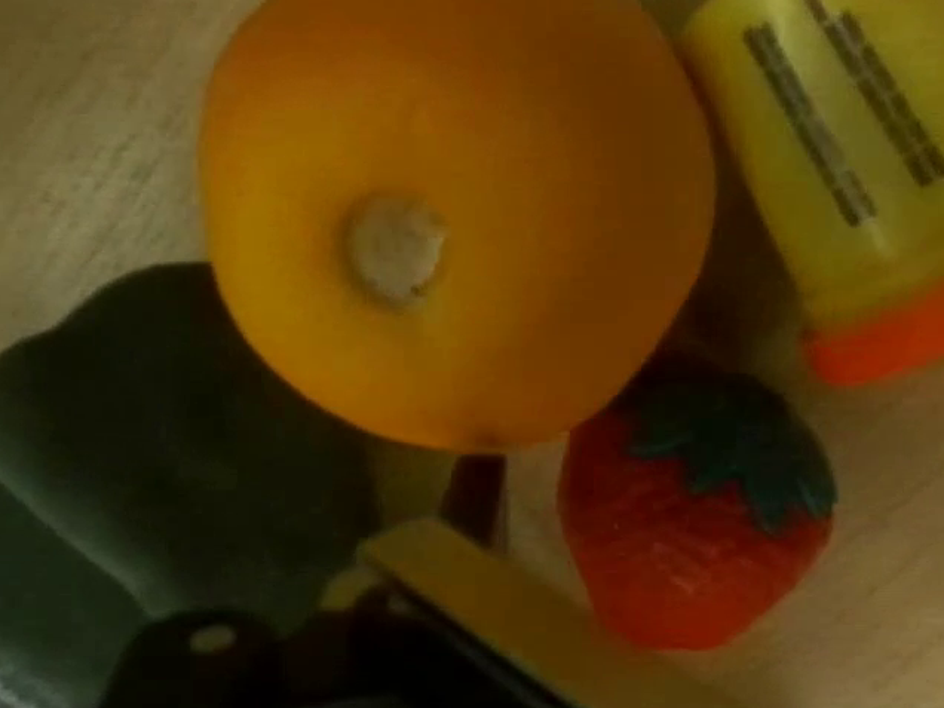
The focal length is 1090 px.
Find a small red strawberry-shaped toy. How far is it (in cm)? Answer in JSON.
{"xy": [695, 471], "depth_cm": 16.5}
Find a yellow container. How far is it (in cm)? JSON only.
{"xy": [940, 211], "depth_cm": 13.5}
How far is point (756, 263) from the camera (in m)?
0.192
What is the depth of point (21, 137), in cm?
20.4
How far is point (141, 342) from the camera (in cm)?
17.3
